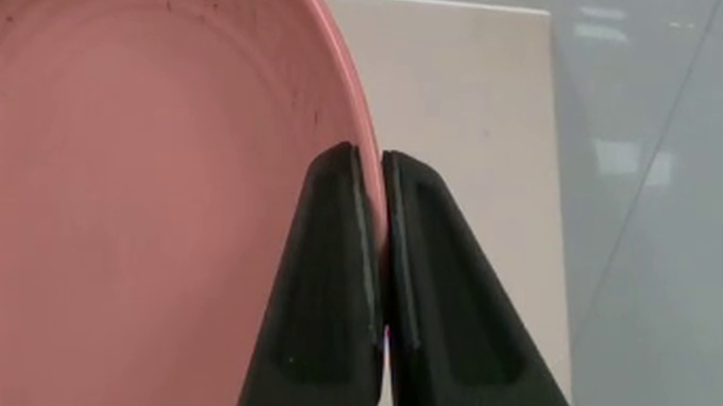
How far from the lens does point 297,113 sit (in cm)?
13.3

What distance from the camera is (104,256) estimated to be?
16.3 cm

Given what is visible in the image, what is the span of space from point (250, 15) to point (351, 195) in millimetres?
56

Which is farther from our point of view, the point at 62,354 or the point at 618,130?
the point at 618,130

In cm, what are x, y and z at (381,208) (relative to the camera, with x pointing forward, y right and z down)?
(10.4, 0.3, 0.1)

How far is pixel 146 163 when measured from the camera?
0.158 m

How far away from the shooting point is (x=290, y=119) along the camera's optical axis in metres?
0.135

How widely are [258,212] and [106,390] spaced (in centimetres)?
6.0

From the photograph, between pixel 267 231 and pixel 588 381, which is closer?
pixel 267 231

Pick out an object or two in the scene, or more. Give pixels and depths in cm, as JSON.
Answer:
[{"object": "pink plate", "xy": [115, 235], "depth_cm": 16.2}]

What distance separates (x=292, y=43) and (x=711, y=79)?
2.372 feet

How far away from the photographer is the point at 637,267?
3.069 ft

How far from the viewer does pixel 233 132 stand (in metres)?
0.145

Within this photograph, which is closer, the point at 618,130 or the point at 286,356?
the point at 286,356

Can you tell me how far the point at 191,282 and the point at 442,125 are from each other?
523 millimetres

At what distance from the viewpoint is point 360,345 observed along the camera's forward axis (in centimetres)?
8.2

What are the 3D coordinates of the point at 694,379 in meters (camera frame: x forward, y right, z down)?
(1.065, 0.495, 0.264)

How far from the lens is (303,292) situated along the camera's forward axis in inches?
3.49
